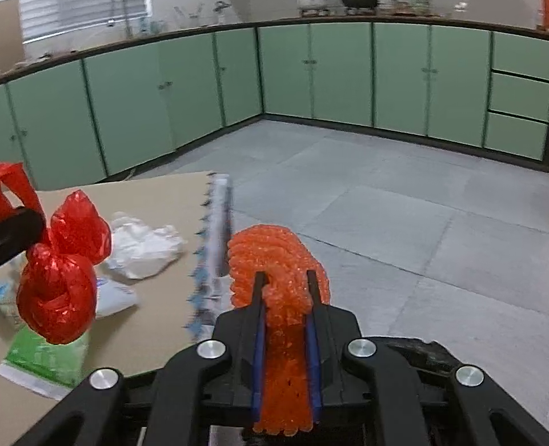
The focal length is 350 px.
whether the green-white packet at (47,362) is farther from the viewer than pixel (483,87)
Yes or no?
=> No.
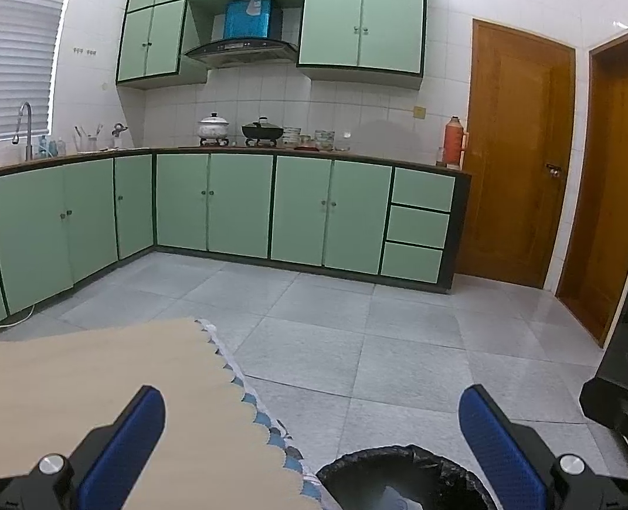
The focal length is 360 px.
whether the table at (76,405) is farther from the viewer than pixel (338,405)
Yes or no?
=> No.
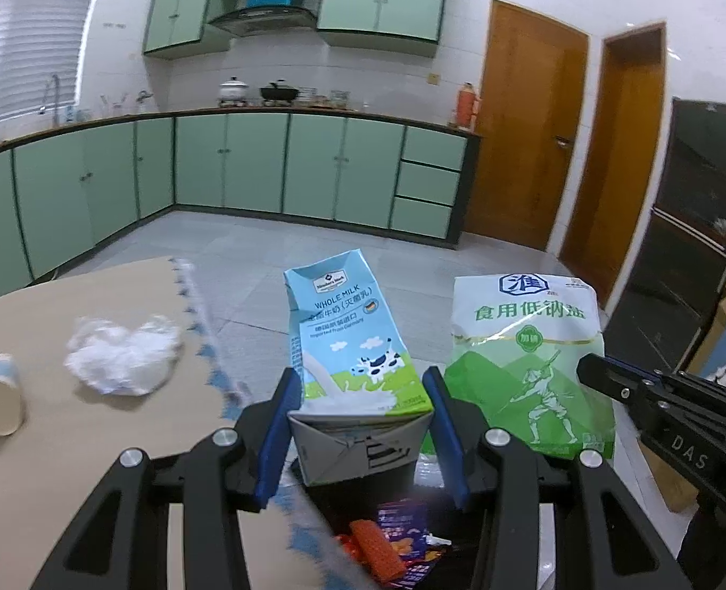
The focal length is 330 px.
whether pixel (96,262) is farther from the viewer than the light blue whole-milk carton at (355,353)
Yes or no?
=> Yes.
